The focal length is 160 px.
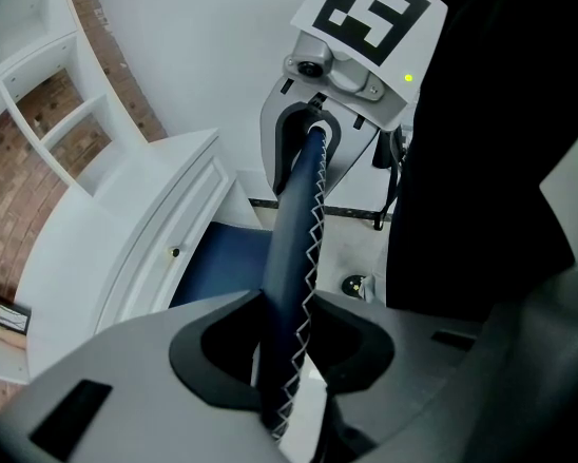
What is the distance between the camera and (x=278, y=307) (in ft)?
0.31

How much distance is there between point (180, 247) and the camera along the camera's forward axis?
1.018 feet

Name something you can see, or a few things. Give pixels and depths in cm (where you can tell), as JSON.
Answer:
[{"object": "dark blue backrest", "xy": [295, 231]}, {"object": "blue seat", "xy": [210, 262]}, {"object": "white desk", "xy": [153, 189], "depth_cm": 24.5}]

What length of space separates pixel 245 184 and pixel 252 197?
0.13m

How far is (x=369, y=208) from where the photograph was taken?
88.9 centimetres

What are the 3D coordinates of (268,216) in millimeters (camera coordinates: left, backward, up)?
(144, -1097, 103)

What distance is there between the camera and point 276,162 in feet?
0.49

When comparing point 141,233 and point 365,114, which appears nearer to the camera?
point 365,114

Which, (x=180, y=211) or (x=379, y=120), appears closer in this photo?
(x=379, y=120)

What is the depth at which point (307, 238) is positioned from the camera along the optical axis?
107mm

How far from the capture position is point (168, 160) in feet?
0.98

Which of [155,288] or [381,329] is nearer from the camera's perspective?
[381,329]

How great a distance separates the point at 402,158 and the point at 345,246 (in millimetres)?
550

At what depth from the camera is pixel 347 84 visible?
8.0 cm

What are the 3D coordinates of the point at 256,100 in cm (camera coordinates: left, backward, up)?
(12.3, -50.8, 52.7)

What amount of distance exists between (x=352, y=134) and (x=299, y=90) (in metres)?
0.06

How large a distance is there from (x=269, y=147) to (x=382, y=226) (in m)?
0.98

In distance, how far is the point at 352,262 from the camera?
0.87 metres
